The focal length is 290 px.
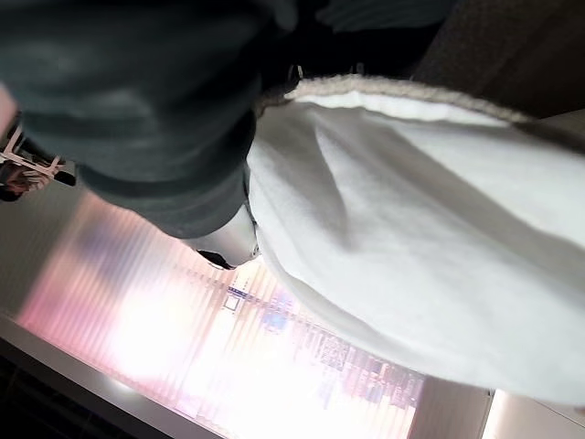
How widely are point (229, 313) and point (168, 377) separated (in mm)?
453

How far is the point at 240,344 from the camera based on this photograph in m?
1.54

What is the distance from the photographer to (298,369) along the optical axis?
4.855 feet

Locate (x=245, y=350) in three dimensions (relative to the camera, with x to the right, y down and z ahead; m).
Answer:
(-0.176, 0.623, 1.532)

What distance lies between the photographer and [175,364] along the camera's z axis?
1.55 m

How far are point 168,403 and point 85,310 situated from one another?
28.69 inches

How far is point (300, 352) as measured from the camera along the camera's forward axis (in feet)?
4.92

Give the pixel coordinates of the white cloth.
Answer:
[439, 248]

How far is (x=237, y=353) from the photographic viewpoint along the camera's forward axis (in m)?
1.53

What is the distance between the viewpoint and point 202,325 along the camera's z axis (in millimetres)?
1592

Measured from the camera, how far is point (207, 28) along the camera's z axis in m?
0.10

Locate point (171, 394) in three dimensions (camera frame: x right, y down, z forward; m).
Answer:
(-0.559, 0.841, 1.510)

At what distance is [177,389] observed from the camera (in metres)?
1.51
